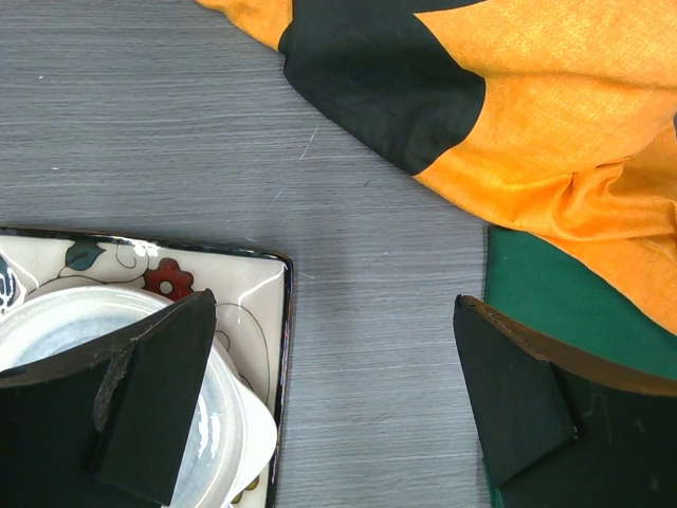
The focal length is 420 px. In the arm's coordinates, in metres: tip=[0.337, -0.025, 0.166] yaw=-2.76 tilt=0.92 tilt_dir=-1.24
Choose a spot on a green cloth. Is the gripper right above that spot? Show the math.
Green cloth: at (571, 307)
Going straight down, the gripper lands at: (323, 286)
Gap right in the image ≈ 0.175 m
Gap up in the image ≈ -0.013 m
Image right, in the arm's axes = (cos(yaw), sin(yaw)) = (cos(-2.76), sin(-2.76)) = (-0.928, -0.372)
Image up, in the arm's axes = (-sin(yaw), cos(yaw)) = (0.372, -0.928)
Move = gap right × image right + gap up × image up = 0.175 × (-0.928, -0.372) + (-0.013) × (0.372, -0.928) = (-0.167, -0.053) m
New position = tip + move = (0.337, -0.025) + (-0.167, -0.053) = (0.170, -0.078) m
Distance to move = √((-0.167)² + (-0.053)²) = 0.175 m
Lined up (within 0.02 m)? 0.175 ≥ 0.02, so no
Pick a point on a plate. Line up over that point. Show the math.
Plate: at (238, 286)
Going straight down, the gripper lands at: (323, 286)
Gap right in the image ≈ -0.058 m
Gap up in the image ≈ 0.002 m
Image right, in the arm's axes = (cos(yaw), sin(yaw)) = (cos(-2.76), sin(-2.76)) = (-0.928, -0.372)
Image up, in the arm's axes = (-sin(yaw), cos(yaw)) = (0.372, -0.928)
Move = gap right × image right + gap up × image up = -0.058 × (-0.928, -0.372) + 0.002 × (0.372, -0.928) = (0.055, 0.020) m
New position = tip + move = (0.337, -0.025) + (0.055, 0.020) = (0.392, -0.005) m
Distance to move = √(0.055² + 0.020²) = 0.059 m
Already lined up (within 0.02 m)? 0.059 ≥ 0.02, so no
